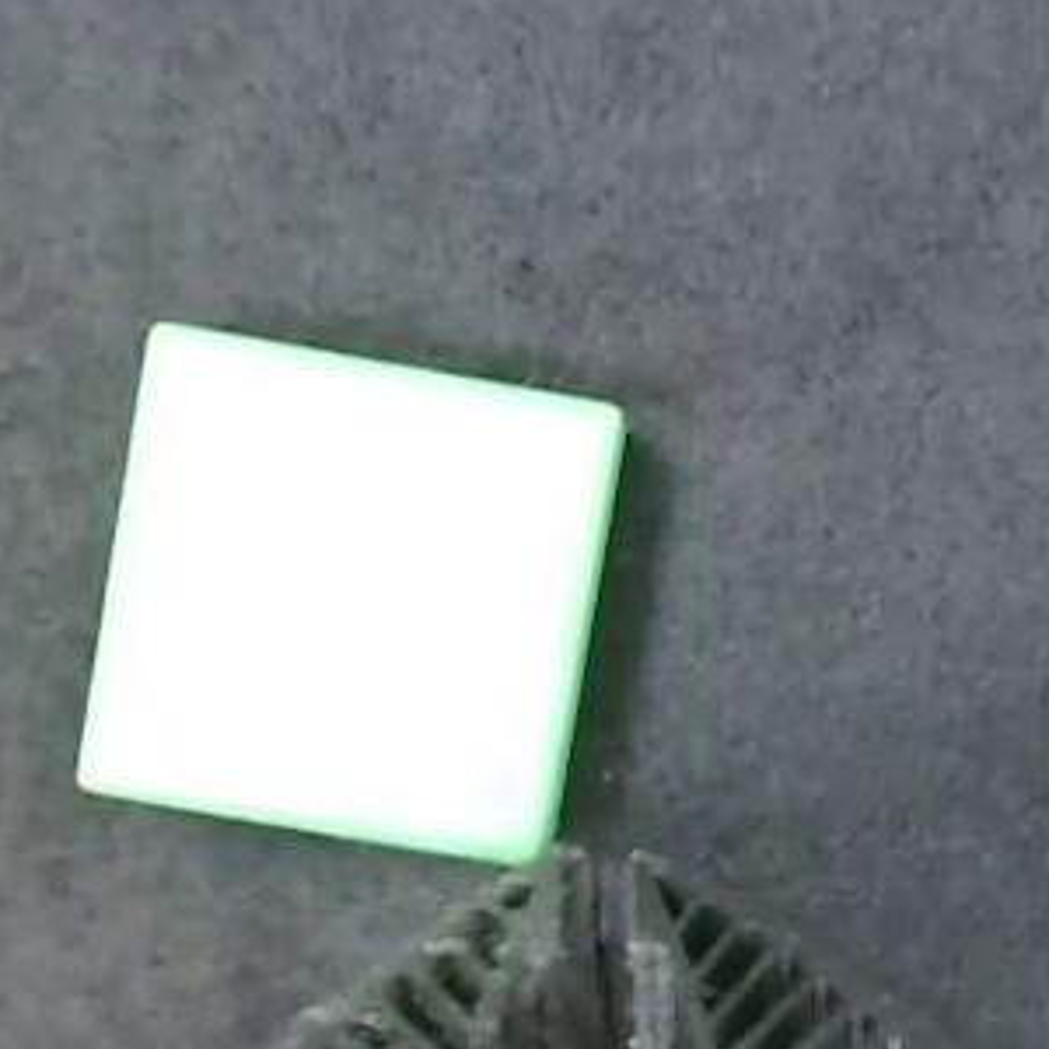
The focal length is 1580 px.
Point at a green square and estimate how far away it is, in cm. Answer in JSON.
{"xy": [354, 589], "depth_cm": 12.0}
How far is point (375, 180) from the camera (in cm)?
12.9
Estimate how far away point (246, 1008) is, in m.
0.13
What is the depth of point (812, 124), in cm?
12.9
